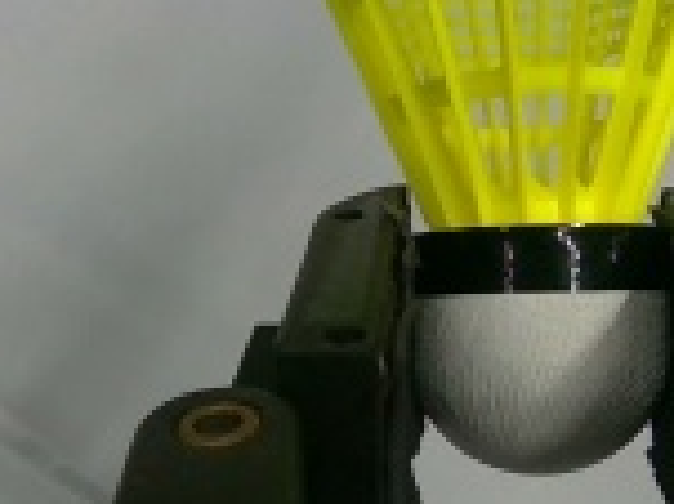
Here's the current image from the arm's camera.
Need depth of the surface at column 2, row 417 from the camera. 26.9 cm
Say whether the surface at column 55, row 171 is located less than 10 cm from the camera that shot this. no
The surface at column 109, row 238 — depth? 28.1 cm
Please estimate how far the surface at column 2, row 417 lies from the surface at column 55, row 247. 4.8 cm
